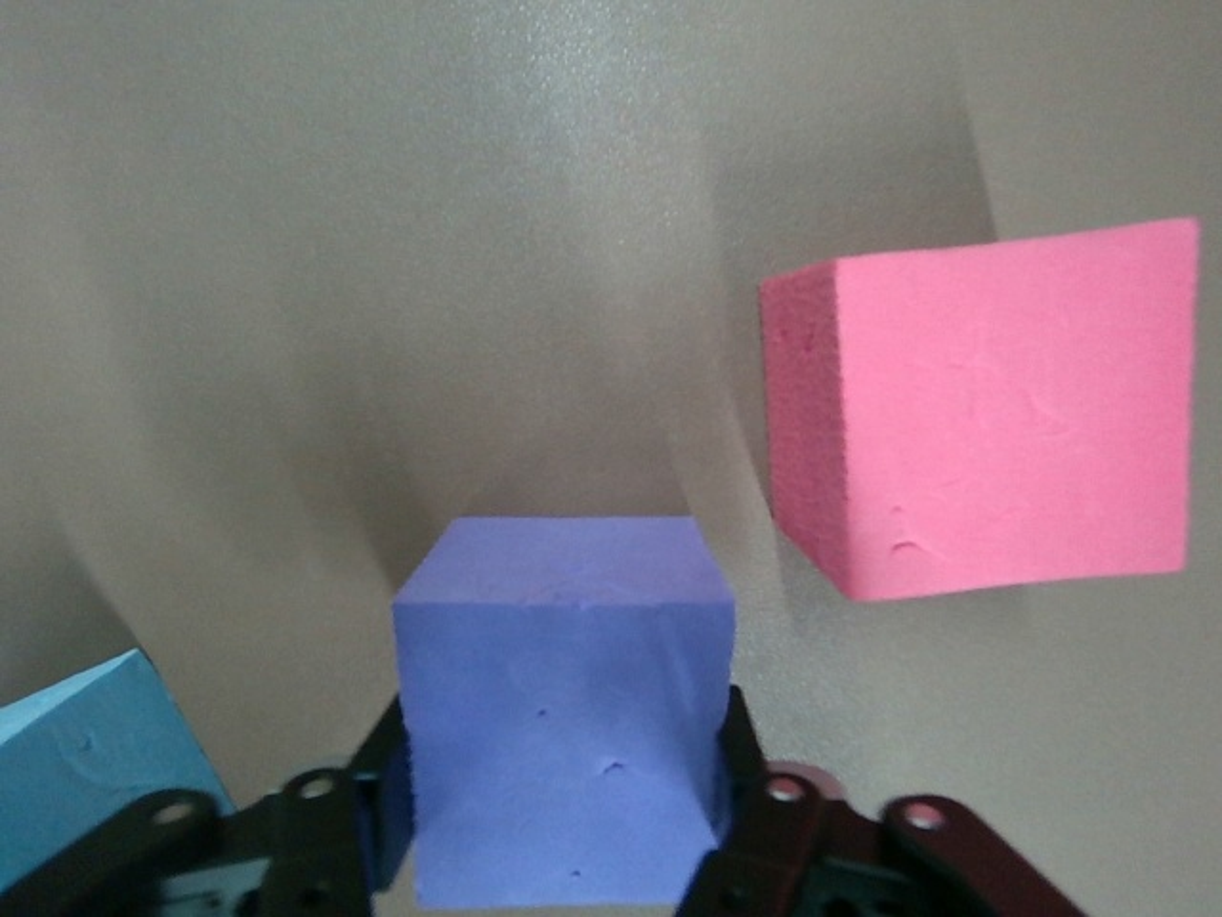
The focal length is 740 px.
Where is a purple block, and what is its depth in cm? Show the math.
Location: (566, 644)
Endpoints: (405, 712), (722, 712)
Size in the image = 722 − 405 = 317 px
True size ≈ 5.6 cm
Depth = focal length × true size ÷ size in the image = 740 × 5.6 ÷ 317 = 13.1 cm
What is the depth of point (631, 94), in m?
0.170
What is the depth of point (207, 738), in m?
0.195
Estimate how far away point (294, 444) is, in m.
0.182
